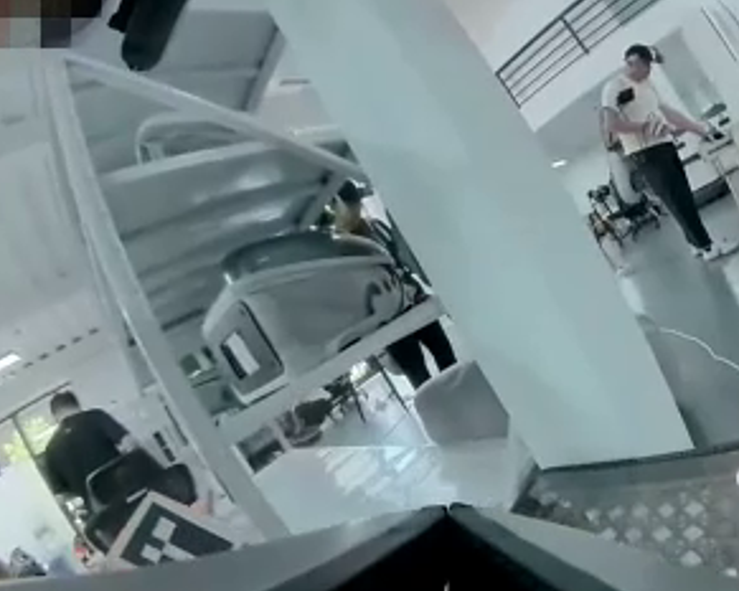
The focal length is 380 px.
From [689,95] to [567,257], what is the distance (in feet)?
17.284

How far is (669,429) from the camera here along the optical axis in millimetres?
565

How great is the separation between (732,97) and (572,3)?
9.117 feet

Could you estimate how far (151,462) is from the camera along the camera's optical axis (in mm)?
1465

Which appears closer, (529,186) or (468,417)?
(529,186)

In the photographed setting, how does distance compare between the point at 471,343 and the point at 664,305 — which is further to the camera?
the point at 664,305

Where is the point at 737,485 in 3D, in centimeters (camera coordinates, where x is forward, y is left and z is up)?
(29.7, -43.4, -23.7)

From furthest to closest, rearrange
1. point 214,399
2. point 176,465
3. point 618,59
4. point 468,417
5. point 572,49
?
point 572,49
point 618,59
point 176,465
point 214,399
point 468,417

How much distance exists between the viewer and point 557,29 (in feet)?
14.604

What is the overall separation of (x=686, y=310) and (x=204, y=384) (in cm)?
217.2

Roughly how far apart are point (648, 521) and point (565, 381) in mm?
244

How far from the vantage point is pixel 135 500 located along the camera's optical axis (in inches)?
51.97

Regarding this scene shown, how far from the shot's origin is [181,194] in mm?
696

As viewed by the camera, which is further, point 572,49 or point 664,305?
point 572,49

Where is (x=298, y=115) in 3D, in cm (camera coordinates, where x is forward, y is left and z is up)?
(466.8, 95.3, 226.4)

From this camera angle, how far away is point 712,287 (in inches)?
61.54

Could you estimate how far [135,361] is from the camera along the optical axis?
1.378 m

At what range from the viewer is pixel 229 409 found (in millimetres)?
1120

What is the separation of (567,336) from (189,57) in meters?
1.058

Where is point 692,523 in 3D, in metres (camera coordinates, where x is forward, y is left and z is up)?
(0.307, -0.369, -0.278)

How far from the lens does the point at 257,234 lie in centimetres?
110.5

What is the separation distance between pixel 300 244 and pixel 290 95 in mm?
4641

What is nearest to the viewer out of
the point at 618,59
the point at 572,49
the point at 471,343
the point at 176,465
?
the point at 471,343
